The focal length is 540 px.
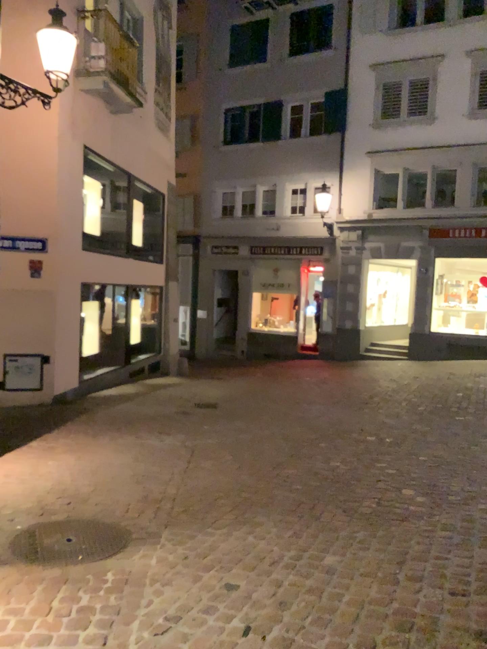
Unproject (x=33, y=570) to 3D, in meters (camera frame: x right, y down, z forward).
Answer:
(-1.08, 1.30, 2.79)

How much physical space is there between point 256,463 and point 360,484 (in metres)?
1.05

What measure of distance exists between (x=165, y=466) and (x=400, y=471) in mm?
1992

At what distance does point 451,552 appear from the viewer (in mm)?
2820

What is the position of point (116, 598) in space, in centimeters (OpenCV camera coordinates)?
(-59, 132, 254)

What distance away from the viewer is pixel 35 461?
475 centimetres

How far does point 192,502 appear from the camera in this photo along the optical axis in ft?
12.6

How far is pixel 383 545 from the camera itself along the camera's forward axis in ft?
9.71

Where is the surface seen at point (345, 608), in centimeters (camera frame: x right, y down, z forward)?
(44, 126, 236)

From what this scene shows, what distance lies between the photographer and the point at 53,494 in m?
3.96

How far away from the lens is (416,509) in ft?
11.4

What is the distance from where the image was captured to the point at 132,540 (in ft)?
10.5

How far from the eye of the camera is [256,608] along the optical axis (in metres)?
2.41

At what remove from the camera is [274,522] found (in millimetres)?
3396
